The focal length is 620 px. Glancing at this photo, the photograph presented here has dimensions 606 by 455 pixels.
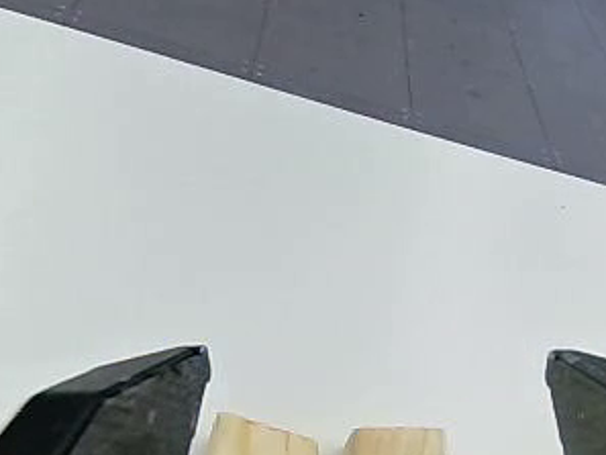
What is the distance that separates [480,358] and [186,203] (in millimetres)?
154

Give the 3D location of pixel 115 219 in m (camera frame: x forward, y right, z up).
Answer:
(0.285, -0.079, 0.002)

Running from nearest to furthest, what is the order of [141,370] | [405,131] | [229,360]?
[141,370] → [229,360] → [405,131]

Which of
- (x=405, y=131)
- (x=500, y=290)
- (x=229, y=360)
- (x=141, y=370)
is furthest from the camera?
(x=405, y=131)

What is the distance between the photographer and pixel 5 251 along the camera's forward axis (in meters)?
0.260

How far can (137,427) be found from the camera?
2.97 inches

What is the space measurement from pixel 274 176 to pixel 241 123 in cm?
4.4

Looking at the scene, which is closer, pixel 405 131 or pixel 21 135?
pixel 21 135

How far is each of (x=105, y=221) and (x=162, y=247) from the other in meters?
0.026

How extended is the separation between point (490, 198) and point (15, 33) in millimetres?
270

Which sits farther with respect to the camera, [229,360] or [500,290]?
[500,290]

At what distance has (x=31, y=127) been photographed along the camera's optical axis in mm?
317

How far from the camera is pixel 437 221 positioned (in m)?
0.340

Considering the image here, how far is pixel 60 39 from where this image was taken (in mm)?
375

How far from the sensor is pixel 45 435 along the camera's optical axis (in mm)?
66

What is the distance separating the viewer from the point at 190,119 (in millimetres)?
352

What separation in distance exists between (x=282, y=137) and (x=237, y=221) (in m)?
0.077

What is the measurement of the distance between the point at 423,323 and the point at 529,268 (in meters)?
0.087

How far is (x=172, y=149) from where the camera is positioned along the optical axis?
329 mm

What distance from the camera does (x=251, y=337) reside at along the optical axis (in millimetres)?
253

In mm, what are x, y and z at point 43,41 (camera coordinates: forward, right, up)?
(370, -133, 93)

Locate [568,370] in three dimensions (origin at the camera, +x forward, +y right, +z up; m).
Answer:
(0.084, 0.038, -0.020)

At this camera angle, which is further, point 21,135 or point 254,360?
point 21,135
